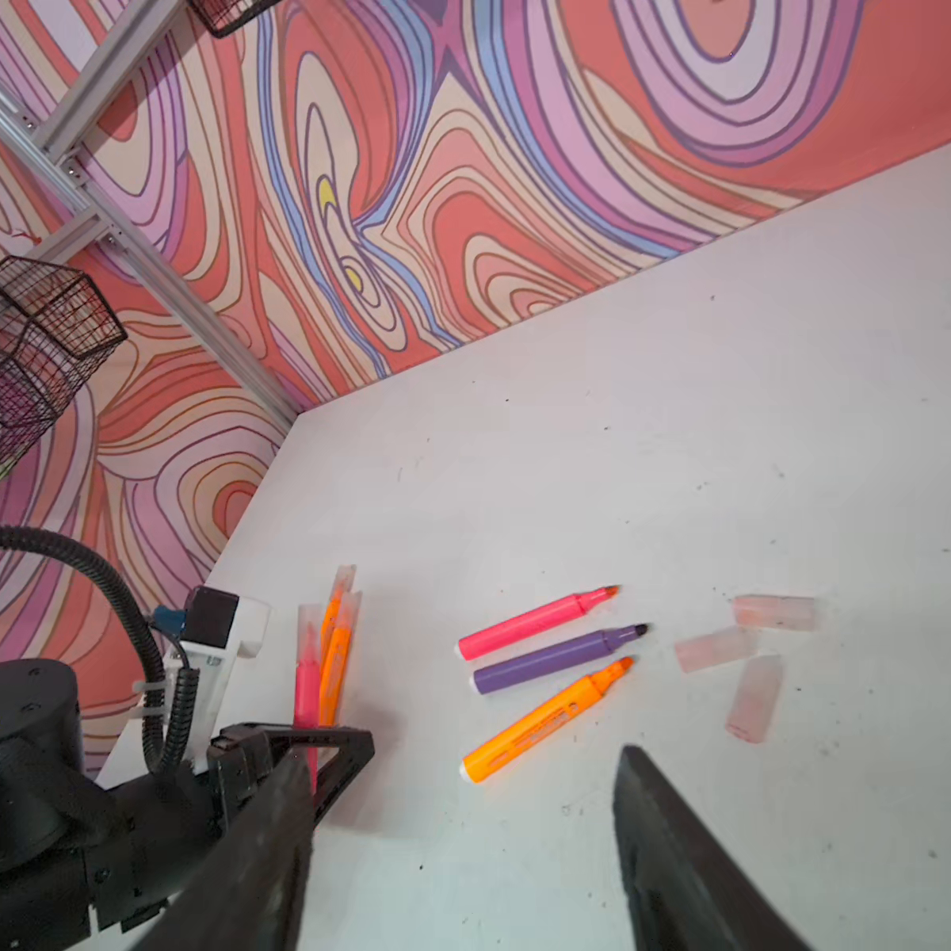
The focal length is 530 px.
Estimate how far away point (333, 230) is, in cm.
69.6
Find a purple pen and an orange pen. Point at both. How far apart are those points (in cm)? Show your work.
Purple pen: at (597, 645), depth: about 32.8 cm
Orange pen: at (582, 695), depth: about 31.4 cm
Offset in the image plane: about 2.7 cm
Depth offset = 32.8 - 31.4 = 1.4 cm
Distance = sqrt(offset in the image plane^2 + depth offset^2) = sqrt(2.7^2 + 1.4^2) = 3.0 cm
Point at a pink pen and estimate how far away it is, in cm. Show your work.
Position in the image: (566, 609)
Opposite edges: (457, 652), (618, 588)
Span in pixels = sqrt((618 - 457)^2 + (652 - 588)^2) = 173 px
Real span: about 12.1 cm
Depth = focal length * real span / span in pixels = 530 * 12.1 / 173 = 37.1 cm
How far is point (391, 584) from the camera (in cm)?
49.4
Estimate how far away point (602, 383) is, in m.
0.50
